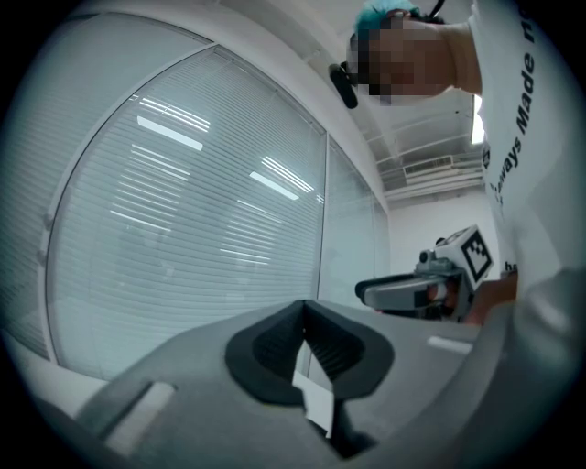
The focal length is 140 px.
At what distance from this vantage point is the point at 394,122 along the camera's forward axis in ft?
6.247

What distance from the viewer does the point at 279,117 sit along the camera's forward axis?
2.798 feet

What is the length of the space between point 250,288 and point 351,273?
1.031 meters

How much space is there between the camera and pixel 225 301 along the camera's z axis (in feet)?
1.738

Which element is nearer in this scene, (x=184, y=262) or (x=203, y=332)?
(x=203, y=332)

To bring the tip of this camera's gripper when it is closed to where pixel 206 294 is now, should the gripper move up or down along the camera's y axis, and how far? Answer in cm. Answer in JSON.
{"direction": "down", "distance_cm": 19.6}

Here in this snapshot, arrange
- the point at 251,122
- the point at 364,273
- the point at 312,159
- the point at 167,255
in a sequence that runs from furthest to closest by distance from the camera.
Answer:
the point at 364,273
the point at 312,159
the point at 251,122
the point at 167,255

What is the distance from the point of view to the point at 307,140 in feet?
3.431

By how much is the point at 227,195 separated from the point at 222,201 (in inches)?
1.53

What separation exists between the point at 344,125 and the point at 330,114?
0.462 meters

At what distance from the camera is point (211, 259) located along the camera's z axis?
515 millimetres

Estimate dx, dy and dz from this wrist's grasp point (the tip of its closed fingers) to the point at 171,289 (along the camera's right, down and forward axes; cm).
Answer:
(-46.9, 15.5, 28.8)

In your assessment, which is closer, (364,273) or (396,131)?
(364,273)

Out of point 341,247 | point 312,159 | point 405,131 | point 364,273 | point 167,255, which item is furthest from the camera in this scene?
point 405,131

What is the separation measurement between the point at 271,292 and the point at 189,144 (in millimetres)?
820

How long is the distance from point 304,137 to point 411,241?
325.1 centimetres

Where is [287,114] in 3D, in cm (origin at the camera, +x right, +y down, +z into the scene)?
(-5.2, -97.8, 92.0)

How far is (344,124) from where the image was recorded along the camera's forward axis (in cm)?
177.9

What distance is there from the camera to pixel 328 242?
1.056 metres

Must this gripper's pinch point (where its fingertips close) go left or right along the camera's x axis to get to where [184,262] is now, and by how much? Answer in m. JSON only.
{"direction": "left", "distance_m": 0.430}

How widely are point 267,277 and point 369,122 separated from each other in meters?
3.234

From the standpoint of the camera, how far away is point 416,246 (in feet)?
8.369

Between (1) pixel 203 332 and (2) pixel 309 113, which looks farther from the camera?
(2) pixel 309 113

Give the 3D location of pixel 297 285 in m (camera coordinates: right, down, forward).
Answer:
(0.017, 0.315, 0.809)

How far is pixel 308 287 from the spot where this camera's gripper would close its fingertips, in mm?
824

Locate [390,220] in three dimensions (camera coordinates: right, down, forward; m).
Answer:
(2.427, -0.337, 3.075)

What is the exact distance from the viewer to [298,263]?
833 mm
